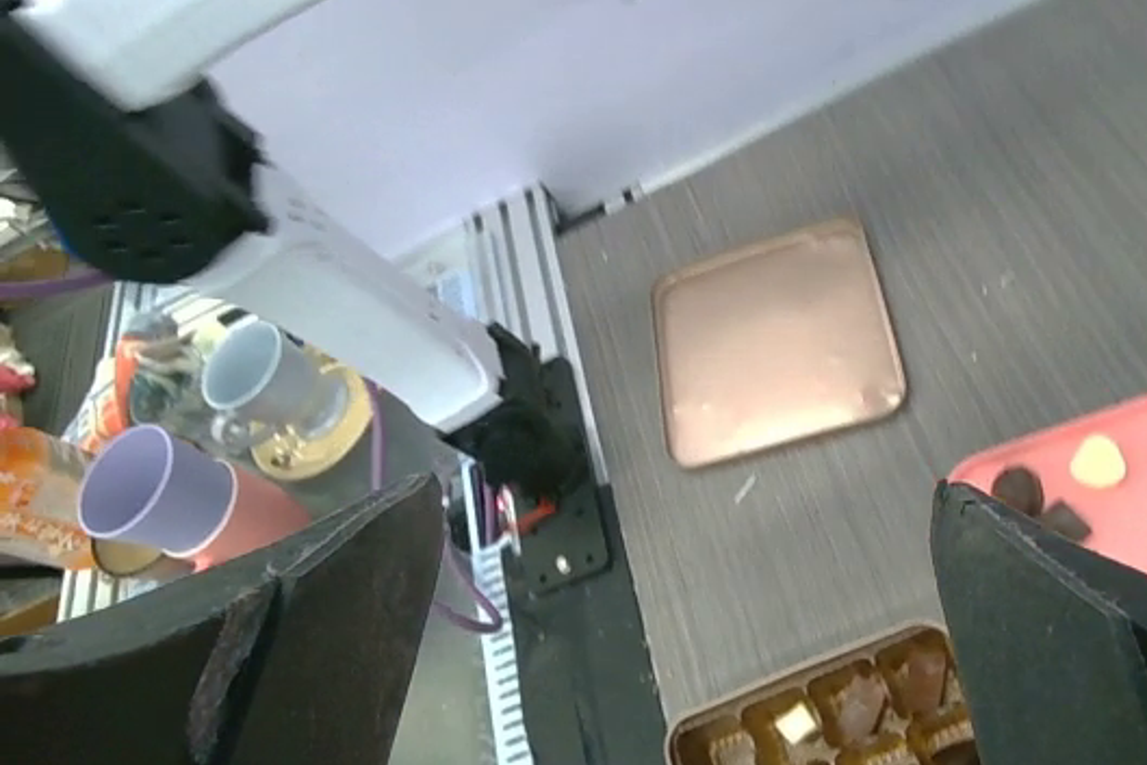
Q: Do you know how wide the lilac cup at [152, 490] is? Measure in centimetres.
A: Around 10.1 centimetres, I'd say.
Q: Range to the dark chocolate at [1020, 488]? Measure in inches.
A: It's roughly 21.0 inches from the lens.
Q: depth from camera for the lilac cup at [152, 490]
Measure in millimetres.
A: 637 millimetres, roughly.
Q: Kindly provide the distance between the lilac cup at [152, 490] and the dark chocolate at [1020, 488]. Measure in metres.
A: 0.624 metres
